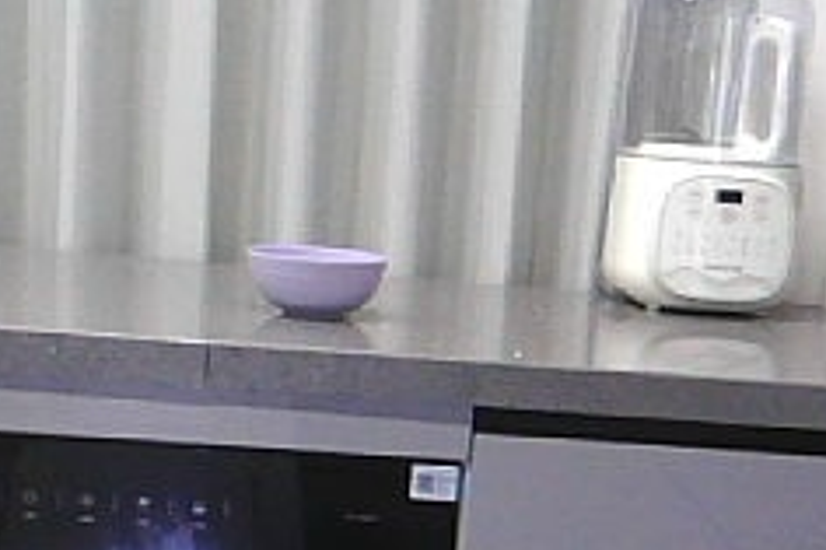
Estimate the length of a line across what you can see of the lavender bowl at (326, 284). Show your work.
True span: about 11.3 cm
Opposite edges: (254, 277), (376, 289)
Span in the image = sqrt((376 - 254)^2 + (289 - 277)^2) = 123 px
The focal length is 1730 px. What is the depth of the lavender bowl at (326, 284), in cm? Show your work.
Depth = focal length * true span / span in the image = 1730 * 11.3 / 123 = 158.9 cm
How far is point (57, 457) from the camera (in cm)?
146.4
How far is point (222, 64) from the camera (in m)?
2.019
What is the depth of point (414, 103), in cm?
202.0
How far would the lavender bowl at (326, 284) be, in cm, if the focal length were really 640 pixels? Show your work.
Depth = focal length * true span / span in the image = 640 * 11.3 / 123 = 58.8 cm
